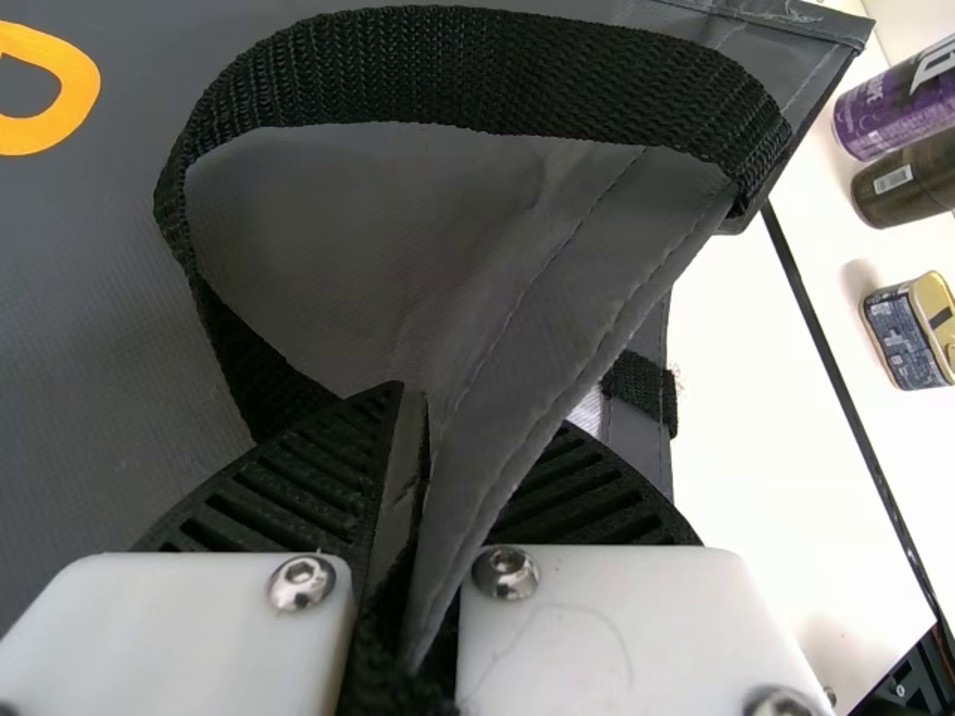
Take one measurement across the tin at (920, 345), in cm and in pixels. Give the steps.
Real size ≈ 9.0 cm
Edge pixels: (899, 284), (935, 387)
Apparent size = √((935 - 899)² + (387 - 284)²) = 109 px
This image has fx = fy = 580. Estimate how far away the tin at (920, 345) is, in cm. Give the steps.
Distance = focal length × real size / apparent size = 580 × 9.0 / 109 = 47.9 cm
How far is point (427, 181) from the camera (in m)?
0.23
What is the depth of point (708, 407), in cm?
40.8
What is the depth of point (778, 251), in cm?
47.8
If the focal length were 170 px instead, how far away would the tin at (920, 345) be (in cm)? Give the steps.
Distance = focal length × real size / apparent size = 170 × 9.0 / 109 = 14.0 cm
